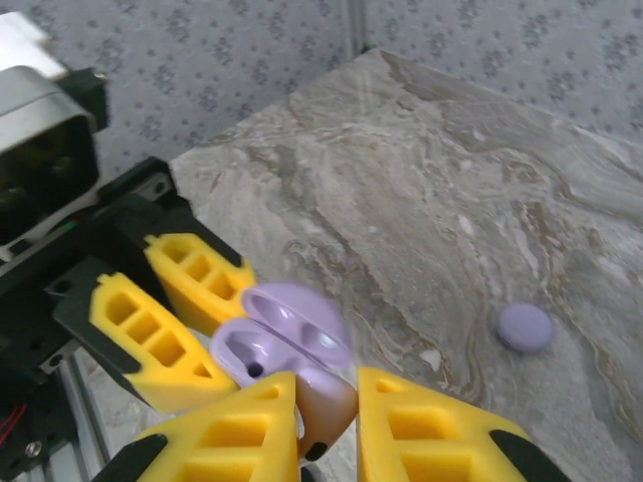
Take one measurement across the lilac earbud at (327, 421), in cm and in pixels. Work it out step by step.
True size ≈ 1.7 cm
Endpoints: (327, 372), (327, 448)
Apparent size = 448 - 372 = 76 px
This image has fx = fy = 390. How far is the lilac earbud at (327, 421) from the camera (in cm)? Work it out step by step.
Depth = focal length · true size / apparent size = 390 · 1.7 / 76 = 8.7 cm
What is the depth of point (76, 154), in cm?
12.5
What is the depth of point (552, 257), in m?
0.432
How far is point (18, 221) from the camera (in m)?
0.127
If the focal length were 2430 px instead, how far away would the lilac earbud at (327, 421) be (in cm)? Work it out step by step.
Depth = focal length · true size / apparent size = 2430 · 1.7 / 76 = 54.4 cm
